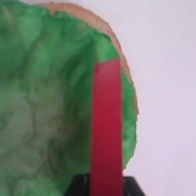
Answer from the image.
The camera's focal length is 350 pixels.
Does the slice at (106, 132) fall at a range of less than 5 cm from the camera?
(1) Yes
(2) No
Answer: (2) No
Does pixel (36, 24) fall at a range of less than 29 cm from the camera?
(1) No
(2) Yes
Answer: (2) Yes
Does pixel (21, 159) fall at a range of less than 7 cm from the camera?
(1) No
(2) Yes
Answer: (1) No
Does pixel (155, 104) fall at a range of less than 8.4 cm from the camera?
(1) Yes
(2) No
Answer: (2) No
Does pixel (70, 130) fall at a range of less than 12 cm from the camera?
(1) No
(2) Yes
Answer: (1) No
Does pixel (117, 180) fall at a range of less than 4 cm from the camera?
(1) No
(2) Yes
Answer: (1) No
